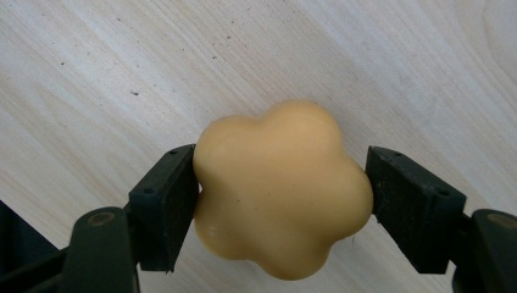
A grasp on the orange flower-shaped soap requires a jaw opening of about 54 mm.
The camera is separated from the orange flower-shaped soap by 75 mm.
